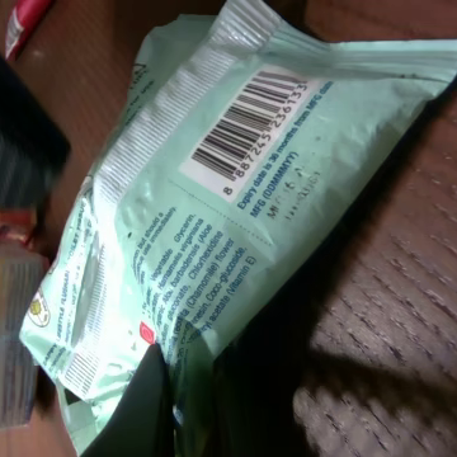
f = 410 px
Query: How much distance separates the camera from the barcode at (234,145) in cm?
Result: 7.6
Query: From the camera, how far is the packet at (271,113) in cm?
Result: 7.4
Query: Measure the straight-line distance from the barcode at (234,145) to the packet at (271,113). I need it in cm.
Result: 0.9
Query: If you measured the barcode at (234,145) with a tape, what would you get along its longest side in cm?
Result: 2.7
